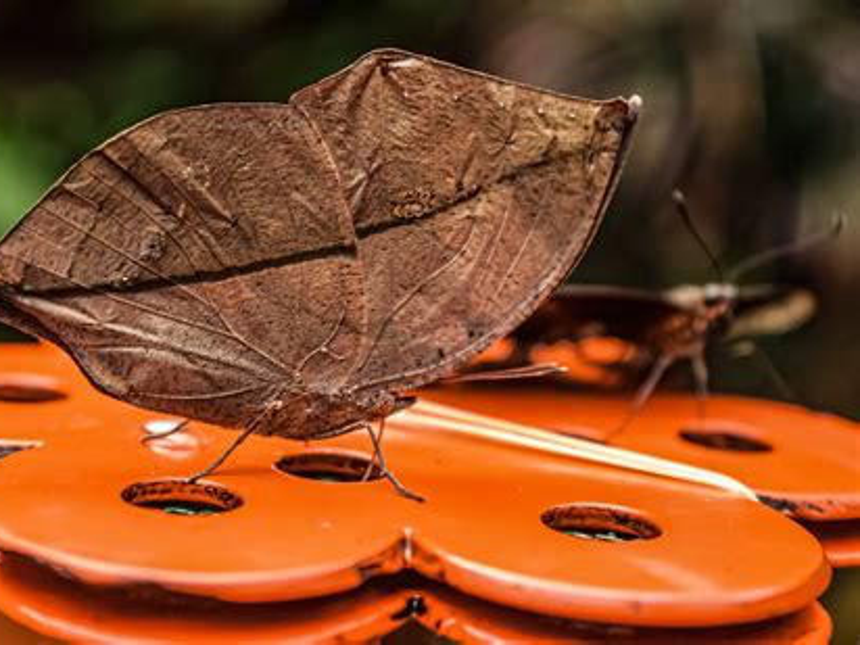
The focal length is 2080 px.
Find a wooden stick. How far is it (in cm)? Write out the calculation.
Position in the image: (560, 445)
Opposite edges: (393, 416), (752, 491)
Span in pixels = sqrt((752 - 393)^2 + (491 - 416)^2) = 367 px
Real span ≈ 4.8 cm
Distance from the camera = focal length * real span / span in pixels = 2080 * 4.8 / 367 = 27.2 cm
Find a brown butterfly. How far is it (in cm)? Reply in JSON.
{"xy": [305, 245], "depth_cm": 23.7}
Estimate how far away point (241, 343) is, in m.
0.240
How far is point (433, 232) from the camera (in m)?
0.237
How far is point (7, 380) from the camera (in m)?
0.286
